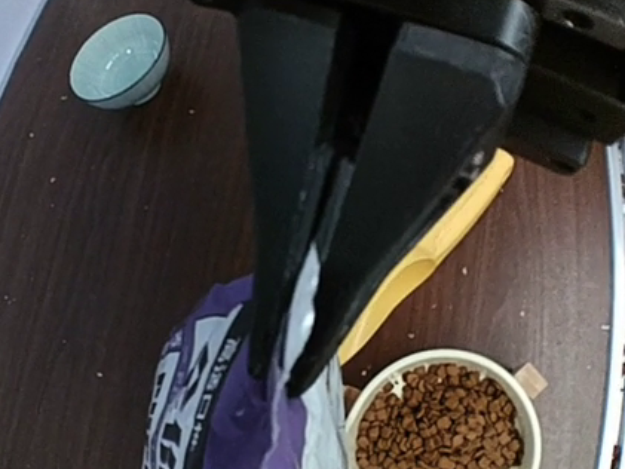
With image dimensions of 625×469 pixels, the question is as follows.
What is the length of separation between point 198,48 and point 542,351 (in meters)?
0.441

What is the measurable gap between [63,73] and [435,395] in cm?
55.1

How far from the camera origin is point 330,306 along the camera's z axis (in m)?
0.094

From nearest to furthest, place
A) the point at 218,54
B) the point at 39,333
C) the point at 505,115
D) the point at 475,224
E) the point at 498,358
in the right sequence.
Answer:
the point at 505,115 → the point at 498,358 → the point at 475,224 → the point at 39,333 → the point at 218,54

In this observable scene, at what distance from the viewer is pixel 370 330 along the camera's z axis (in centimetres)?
34.6

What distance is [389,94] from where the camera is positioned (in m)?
0.078

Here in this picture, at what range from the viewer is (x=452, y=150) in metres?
0.077

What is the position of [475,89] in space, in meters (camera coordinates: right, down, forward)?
(0.025, -0.022, 0.073)

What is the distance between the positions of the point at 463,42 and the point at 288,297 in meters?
0.057

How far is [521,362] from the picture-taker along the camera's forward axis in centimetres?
33.7

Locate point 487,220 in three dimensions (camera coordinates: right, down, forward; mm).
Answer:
(138, -12, 379)

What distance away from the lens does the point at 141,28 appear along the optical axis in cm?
47.4

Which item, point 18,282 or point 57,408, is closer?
point 57,408

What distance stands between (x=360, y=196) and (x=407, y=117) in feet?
0.052

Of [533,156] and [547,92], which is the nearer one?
[547,92]

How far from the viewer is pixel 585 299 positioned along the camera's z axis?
1.122 feet

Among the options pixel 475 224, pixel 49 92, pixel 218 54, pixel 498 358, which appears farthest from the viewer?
pixel 49 92

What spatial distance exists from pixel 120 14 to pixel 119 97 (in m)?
0.208

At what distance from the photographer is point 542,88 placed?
99 millimetres

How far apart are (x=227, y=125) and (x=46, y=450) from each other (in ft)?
1.154

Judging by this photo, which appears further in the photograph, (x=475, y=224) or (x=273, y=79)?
(x=475, y=224)

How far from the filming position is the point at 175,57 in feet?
1.667

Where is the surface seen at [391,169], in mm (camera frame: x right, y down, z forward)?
(13, -11, 82)
